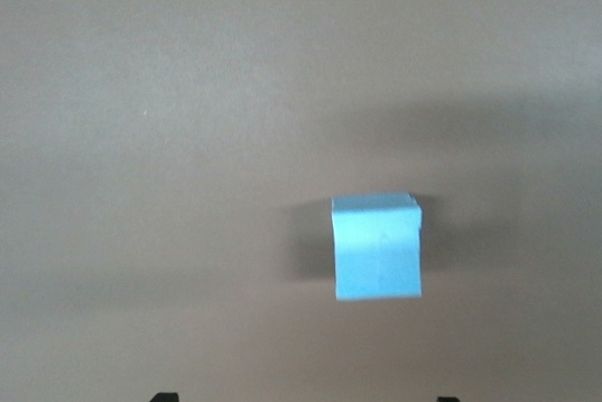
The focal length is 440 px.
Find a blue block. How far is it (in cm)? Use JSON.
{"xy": [378, 264], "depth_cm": 29.4}
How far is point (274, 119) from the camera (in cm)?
31.9
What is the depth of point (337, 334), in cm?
37.2
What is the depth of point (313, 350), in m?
0.377
